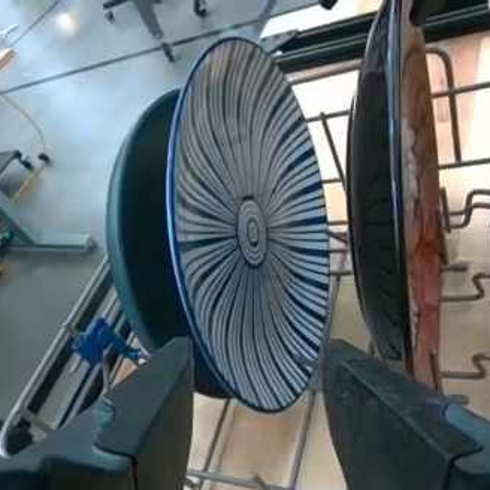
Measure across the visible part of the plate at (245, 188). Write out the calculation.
Actual size ≈ 19.5 cm
Opposite edges: (237, 37), (258, 410)
Size in the image = √((258 − 237)² + (410 − 37)²) = 374 px
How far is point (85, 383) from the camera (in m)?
0.42
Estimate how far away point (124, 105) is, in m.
2.87
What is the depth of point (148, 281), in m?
0.23
